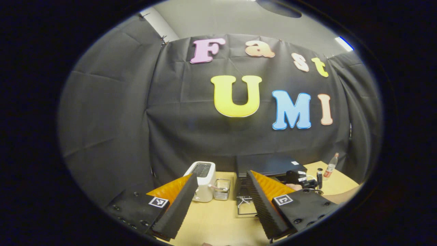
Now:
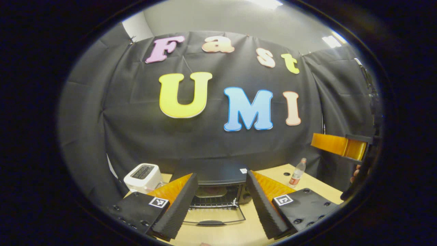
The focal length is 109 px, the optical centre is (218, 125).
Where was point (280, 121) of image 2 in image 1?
[316, 121]
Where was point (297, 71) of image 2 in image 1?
[327, 74]
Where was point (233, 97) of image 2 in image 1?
[280, 99]
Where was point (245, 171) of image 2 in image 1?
[296, 163]
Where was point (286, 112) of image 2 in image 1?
[321, 112]
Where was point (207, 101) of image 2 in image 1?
[259, 103]
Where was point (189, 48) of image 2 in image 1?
[232, 51]
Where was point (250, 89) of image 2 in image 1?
[292, 91]
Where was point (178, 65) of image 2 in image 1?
[226, 67]
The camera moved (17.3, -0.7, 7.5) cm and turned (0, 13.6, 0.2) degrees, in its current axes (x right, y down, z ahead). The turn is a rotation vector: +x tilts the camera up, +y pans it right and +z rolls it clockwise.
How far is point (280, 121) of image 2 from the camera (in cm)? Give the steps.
In image 1: (316, 121)
Lens distortion: too large to triangulate
Depth ≈ 72.5 cm
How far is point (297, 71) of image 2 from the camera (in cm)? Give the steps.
In image 1: (327, 74)
Lens distortion: too large to triangulate
Depth ≈ 70.4 cm
